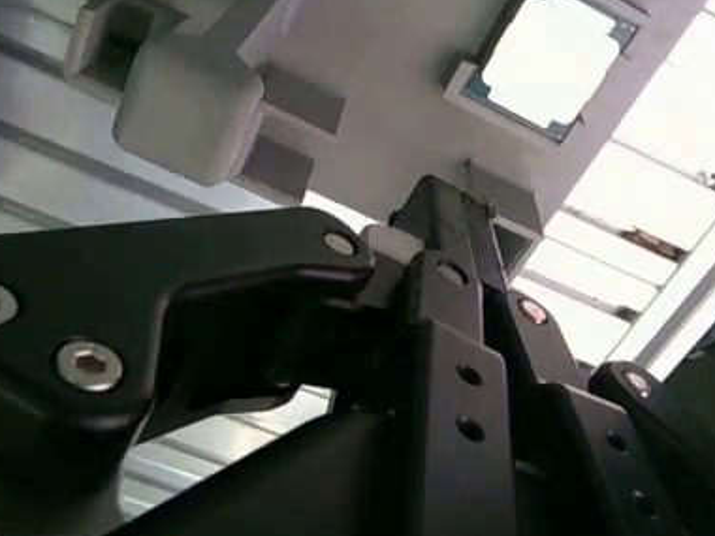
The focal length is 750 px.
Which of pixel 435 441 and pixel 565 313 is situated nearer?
pixel 435 441

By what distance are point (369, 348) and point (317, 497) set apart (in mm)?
39

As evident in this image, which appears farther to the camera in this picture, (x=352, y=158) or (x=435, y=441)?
(x=352, y=158)

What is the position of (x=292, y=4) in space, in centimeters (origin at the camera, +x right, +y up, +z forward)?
(-2.5, 10.4, 29.4)

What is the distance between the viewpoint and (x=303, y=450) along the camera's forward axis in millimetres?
80

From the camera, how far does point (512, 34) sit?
0.920 ft

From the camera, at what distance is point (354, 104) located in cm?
31.7

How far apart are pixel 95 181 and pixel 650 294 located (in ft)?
0.90

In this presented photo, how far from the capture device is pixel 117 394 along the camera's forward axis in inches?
2.79

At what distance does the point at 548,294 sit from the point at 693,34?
0.14m

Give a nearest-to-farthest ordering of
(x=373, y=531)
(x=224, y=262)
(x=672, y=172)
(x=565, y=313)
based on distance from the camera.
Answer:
(x=373, y=531), (x=224, y=262), (x=672, y=172), (x=565, y=313)

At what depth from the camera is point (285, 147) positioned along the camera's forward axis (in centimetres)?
32.8

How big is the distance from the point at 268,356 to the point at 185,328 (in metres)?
0.02

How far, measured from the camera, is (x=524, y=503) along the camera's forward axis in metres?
0.09

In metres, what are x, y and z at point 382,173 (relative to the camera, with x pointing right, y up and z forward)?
(0.012, 0.042, 0.333)

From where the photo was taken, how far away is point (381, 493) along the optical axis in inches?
3.06

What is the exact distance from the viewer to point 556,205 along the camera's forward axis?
33.6 centimetres

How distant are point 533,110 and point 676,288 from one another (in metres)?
0.13

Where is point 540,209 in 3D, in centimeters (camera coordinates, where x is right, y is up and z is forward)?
(8.4, 2.7, 33.7)

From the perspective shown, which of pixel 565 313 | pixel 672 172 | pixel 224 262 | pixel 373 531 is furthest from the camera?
pixel 565 313

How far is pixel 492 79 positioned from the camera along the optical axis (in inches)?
11.46

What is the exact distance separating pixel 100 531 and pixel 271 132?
0.27 metres

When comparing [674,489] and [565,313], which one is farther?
[565,313]
